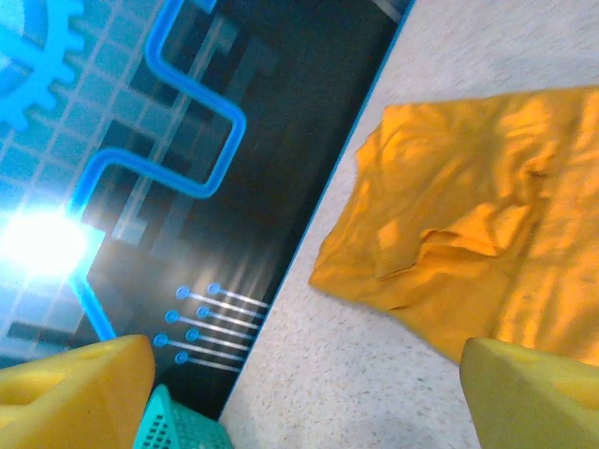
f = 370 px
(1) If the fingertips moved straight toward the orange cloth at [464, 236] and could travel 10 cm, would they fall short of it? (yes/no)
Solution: Yes
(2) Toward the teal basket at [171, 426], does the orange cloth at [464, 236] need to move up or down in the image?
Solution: Down
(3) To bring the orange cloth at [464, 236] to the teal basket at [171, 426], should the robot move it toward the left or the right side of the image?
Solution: Left
